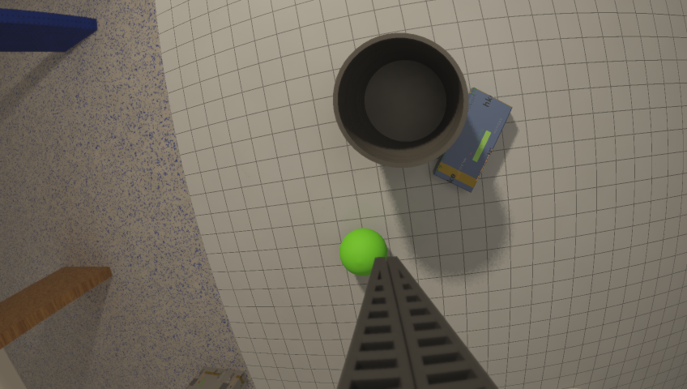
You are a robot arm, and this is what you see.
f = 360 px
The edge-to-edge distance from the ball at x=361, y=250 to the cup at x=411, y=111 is 7.5 centimeters.
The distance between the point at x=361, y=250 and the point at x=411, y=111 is 12.3 centimeters.
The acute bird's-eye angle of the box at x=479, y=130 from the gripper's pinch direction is 66°.
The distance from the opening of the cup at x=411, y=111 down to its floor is 8.2 centimeters.
